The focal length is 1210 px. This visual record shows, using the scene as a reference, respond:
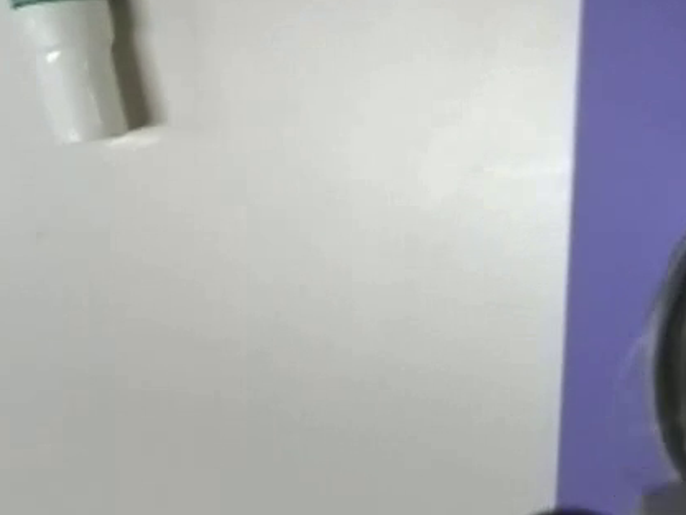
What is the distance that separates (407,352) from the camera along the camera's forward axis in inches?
12.61

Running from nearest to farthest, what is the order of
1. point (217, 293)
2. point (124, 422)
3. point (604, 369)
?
point (604, 369) → point (217, 293) → point (124, 422)

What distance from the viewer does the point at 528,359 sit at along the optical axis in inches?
12.02

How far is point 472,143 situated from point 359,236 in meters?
0.041

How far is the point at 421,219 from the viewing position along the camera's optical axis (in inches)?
12.15

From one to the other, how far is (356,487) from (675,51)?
0.150 meters

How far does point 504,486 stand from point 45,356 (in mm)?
143

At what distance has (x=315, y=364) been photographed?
334 mm

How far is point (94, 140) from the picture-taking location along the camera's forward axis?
32.5cm

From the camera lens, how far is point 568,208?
29.1cm

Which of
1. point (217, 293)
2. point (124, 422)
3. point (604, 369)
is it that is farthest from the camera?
point (124, 422)

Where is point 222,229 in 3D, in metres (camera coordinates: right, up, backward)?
(-0.031, 0.007, -0.334)

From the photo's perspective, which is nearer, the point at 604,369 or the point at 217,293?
the point at 604,369

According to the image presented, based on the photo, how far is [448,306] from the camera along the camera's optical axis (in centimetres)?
31.2

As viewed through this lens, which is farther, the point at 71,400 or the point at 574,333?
the point at 71,400

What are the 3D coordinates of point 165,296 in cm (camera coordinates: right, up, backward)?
(-4.8, -1.1, -34.9)

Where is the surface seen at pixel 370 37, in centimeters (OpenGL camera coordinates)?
(0.8, 5.4, -30.2)

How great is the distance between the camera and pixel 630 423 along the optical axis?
11.63 inches

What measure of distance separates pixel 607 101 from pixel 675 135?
0.058ft

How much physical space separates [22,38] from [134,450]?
0.392ft

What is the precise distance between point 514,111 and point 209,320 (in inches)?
4.25

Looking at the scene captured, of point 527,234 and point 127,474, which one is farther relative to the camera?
point 127,474

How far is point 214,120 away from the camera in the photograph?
0.327 metres
